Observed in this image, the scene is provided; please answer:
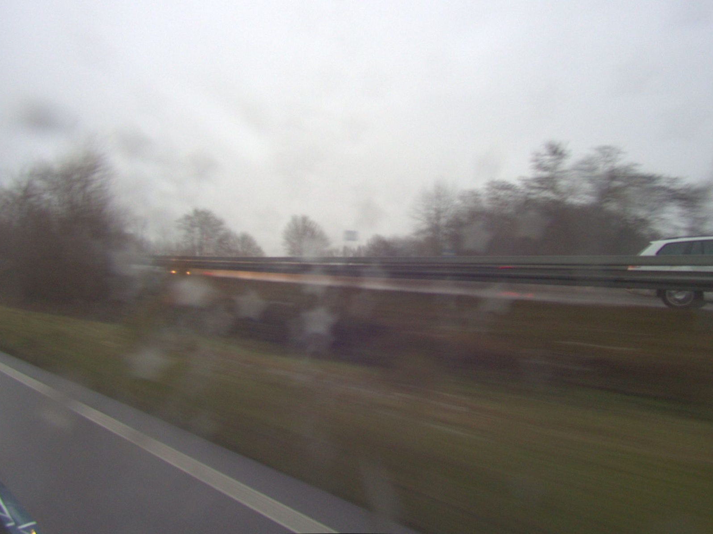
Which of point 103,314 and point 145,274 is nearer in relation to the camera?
point 103,314

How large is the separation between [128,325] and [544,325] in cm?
1126

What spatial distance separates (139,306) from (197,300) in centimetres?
325

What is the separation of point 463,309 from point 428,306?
78cm

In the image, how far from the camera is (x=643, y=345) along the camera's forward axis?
20.4 ft

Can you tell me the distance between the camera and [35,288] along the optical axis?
2370 centimetres

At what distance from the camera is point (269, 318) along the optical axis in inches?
427

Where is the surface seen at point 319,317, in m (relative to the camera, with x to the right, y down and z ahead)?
(-0.86, 1.13, 10.22)

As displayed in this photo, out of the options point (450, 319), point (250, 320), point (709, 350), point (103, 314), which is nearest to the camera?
point (709, 350)

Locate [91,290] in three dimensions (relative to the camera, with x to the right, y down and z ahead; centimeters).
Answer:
(-1116, 97, 1836)

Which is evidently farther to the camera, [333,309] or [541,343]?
[333,309]

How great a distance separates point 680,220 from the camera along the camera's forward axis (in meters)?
6.94

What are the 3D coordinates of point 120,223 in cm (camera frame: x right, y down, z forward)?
(-915, -165, 1701)

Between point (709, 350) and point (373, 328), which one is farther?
point (373, 328)

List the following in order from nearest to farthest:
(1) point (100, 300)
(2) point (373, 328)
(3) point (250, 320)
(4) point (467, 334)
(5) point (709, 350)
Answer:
1. (5) point (709, 350)
2. (4) point (467, 334)
3. (2) point (373, 328)
4. (3) point (250, 320)
5. (1) point (100, 300)

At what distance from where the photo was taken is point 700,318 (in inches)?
253

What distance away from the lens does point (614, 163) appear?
43.4 m

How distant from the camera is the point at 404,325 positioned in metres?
8.89

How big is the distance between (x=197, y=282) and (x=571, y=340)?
526 inches

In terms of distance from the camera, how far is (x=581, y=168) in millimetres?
44394

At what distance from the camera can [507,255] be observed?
8.72 m

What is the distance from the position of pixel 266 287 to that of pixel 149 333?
3.50 m

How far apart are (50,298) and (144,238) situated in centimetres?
922
